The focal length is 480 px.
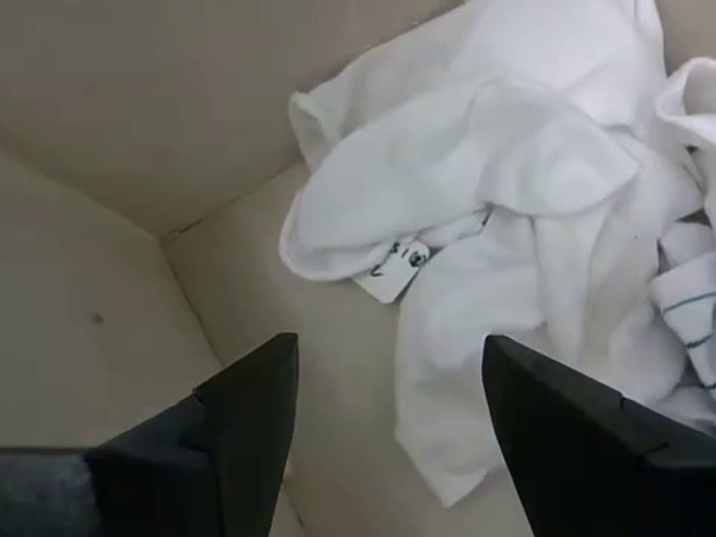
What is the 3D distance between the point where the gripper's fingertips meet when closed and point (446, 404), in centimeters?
10.6

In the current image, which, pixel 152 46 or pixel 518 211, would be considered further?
pixel 518 211

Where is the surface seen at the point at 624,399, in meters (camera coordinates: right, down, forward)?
(0.041, 0.020, 0.074)

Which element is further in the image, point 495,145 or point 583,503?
point 495,145

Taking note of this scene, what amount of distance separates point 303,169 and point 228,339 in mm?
104

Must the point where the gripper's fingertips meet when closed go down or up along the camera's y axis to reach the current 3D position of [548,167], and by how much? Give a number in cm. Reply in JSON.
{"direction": "up", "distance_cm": 6.1}

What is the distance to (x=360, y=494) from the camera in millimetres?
232

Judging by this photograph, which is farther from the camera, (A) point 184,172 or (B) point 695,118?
(A) point 184,172

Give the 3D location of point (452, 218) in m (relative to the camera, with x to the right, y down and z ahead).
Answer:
(0.044, -0.023, 0.227)

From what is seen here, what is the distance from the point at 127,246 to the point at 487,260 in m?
0.165

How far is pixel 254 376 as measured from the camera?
8.0 centimetres

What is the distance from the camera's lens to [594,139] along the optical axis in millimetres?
191

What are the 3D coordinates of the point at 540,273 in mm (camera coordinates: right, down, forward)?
(75, 2, 201)

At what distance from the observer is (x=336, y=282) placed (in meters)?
0.258

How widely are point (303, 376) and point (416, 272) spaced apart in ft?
0.262

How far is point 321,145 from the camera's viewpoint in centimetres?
23.7

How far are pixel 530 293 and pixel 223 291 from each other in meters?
0.159

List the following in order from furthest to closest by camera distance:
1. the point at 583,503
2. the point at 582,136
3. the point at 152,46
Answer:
the point at 582,136
the point at 152,46
the point at 583,503

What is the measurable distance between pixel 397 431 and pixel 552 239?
0.105 m

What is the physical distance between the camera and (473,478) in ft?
0.711

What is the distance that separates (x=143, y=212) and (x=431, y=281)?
143 mm

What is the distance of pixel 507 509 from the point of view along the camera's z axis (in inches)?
8.78

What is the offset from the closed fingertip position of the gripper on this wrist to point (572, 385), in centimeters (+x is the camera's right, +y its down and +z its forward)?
(2.6, -0.1, -3.2)

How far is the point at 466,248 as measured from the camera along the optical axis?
22.7 cm

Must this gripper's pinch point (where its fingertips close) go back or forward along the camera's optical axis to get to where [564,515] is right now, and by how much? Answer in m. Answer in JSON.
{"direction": "back", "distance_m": 0.035}

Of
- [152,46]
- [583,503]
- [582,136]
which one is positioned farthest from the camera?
[582,136]

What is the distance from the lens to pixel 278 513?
232 millimetres
